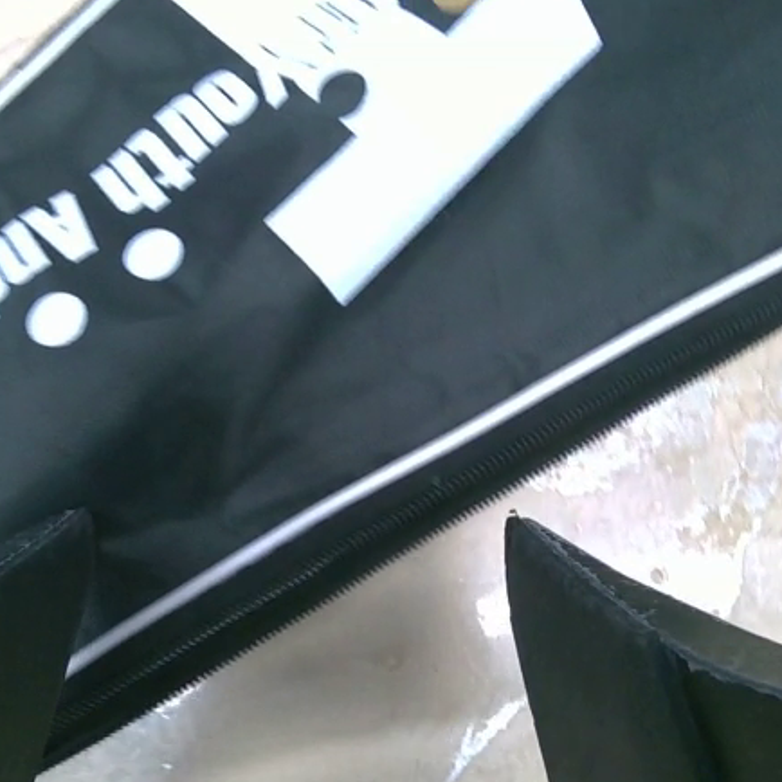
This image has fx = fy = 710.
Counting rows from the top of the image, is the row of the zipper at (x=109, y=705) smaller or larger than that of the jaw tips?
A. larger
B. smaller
A.

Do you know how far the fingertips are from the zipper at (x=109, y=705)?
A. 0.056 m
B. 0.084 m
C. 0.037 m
A.

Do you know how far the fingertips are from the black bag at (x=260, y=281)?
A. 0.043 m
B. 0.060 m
B.

